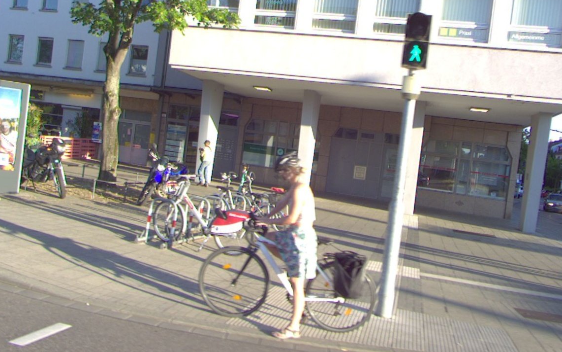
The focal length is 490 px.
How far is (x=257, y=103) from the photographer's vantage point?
2366cm

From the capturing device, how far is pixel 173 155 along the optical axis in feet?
82.7

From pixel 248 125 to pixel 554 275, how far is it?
1681cm

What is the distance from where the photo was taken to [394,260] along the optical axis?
5.28m

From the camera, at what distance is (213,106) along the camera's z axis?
1975cm

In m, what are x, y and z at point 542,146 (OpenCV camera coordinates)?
(8.92, -0.98, 16.21)

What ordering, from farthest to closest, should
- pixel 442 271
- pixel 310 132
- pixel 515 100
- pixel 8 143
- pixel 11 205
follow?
pixel 310 132 > pixel 515 100 > pixel 8 143 > pixel 11 205 > pixel 442 271

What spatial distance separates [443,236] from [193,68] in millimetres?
10045

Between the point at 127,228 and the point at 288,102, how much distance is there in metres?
15.8

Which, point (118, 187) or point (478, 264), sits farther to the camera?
point (118, 187)

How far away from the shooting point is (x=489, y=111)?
57.2ft

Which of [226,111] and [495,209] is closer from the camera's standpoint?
[495,209]

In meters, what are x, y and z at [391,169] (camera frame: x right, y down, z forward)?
(5.06, -0.27, 21.94)

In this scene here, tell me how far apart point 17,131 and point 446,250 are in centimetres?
984

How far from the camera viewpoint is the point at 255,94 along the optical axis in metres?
22.2

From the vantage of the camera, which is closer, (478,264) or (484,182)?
(478,264)

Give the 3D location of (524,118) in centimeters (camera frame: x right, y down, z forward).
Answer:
(922, -211, 1802)

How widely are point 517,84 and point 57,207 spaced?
1282cm

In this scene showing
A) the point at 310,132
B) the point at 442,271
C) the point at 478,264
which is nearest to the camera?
the point at 442,271

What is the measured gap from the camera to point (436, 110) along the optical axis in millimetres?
19126

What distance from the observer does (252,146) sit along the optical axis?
2387cm

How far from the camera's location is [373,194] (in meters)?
22.1

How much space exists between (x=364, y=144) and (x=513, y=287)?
14677 millimetres
